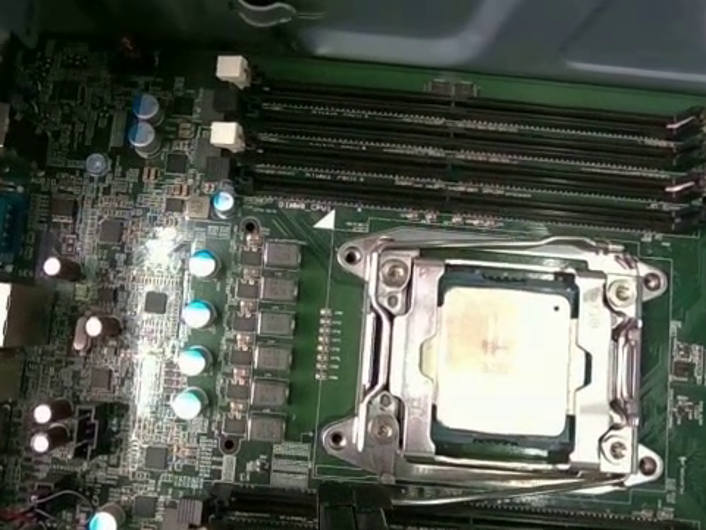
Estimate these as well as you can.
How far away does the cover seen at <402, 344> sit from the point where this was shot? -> 17.3 centimeters
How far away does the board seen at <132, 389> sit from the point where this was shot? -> 17.1 centimeters
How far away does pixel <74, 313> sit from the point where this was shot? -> 17.1 centimeters
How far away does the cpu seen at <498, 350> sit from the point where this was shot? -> 17.4 centimeters
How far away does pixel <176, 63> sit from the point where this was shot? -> 18.3 centimeters
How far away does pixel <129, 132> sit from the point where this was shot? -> 17.0 centimeters
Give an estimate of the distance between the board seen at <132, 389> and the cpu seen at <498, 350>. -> 11.0 centimeters
